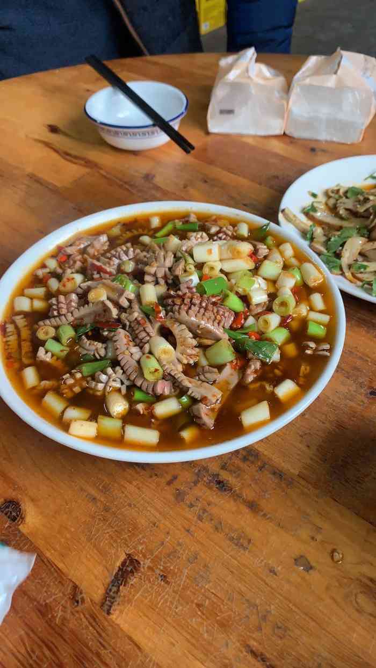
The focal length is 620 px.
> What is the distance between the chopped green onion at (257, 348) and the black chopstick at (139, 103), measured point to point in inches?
14.7
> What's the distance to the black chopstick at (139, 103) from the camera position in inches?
28.3
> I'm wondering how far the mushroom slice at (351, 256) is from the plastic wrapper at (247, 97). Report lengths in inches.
10.5
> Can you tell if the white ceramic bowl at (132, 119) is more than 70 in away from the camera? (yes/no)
no
